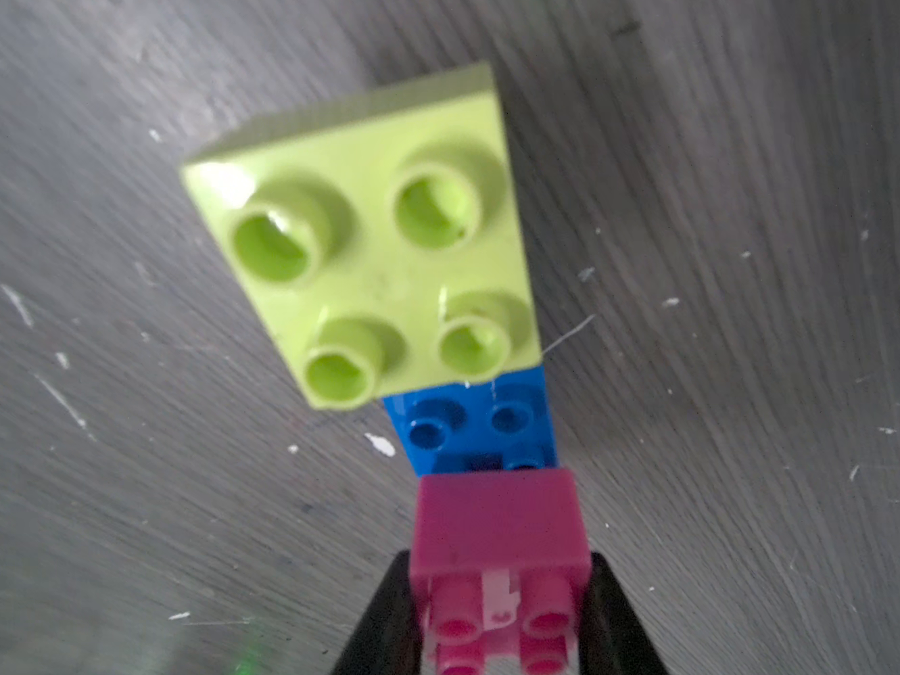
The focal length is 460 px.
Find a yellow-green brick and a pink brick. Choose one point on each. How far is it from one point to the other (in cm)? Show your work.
Yellow-green brick: at (357, 203), depth ≈ 4.7 cm
Pink brick: at (502, 550), depth ≈ 8.3 cm
Difference across the image ≈ 5.3 cm
Depth difference = 8.3 - 4.7 = 3.6 cm
Total distance = sqrt(difference across the image^2 + depth difference^2) = sqrt(5.3^2 + 3.6^2) = 6.4 cm
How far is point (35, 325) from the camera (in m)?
0.096
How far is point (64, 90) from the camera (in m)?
0.073
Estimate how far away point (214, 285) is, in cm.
9.4
